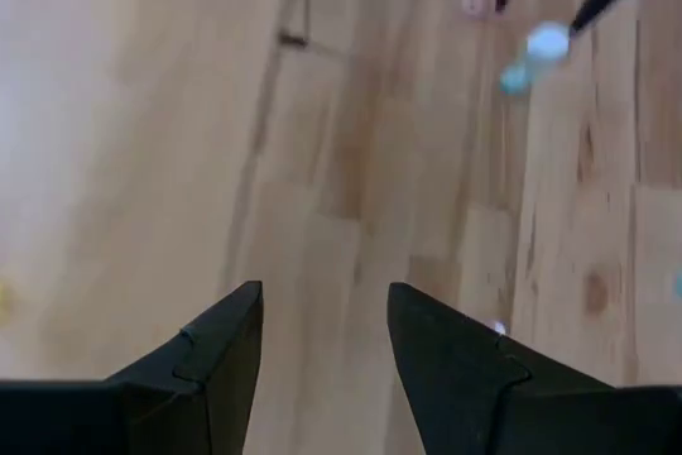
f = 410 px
**Vertical misalignment, gripper frame, to the white cap at [550, 39]: how much and which way? I need it in mm. Format: JSON Positive means up.**
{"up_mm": 87}

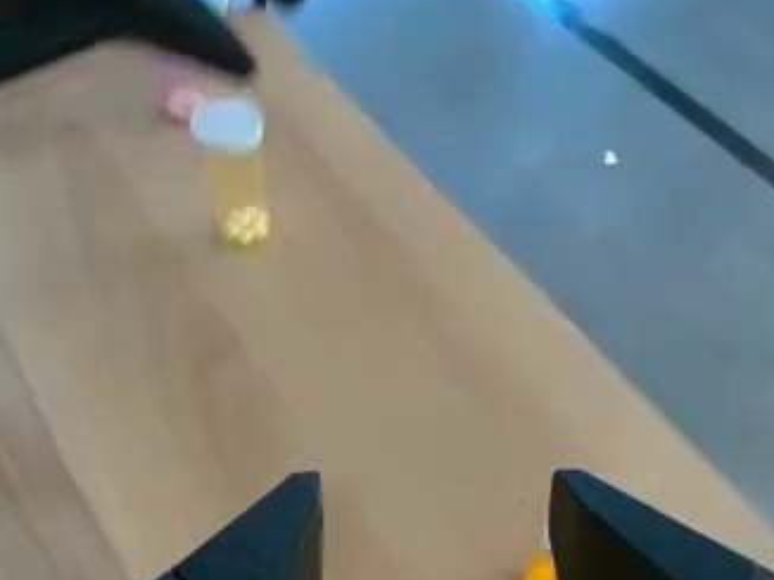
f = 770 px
**Vertical misalignment, gripper frame, to the white cap: how much and which way? I need it in mm. Format: JSON Positive means up.**
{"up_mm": 41}

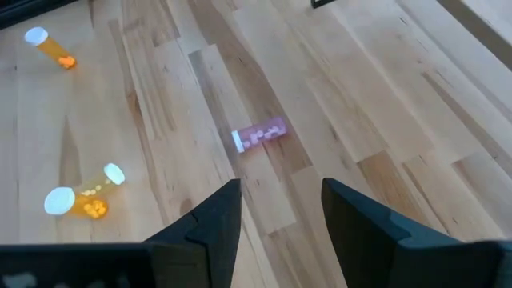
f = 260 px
**Vertical misalignment, gripper frame, to the white cap at [59, 201]: how much and which way? I need it in mm. Format: JSON Count up as positive.**
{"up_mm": -84}

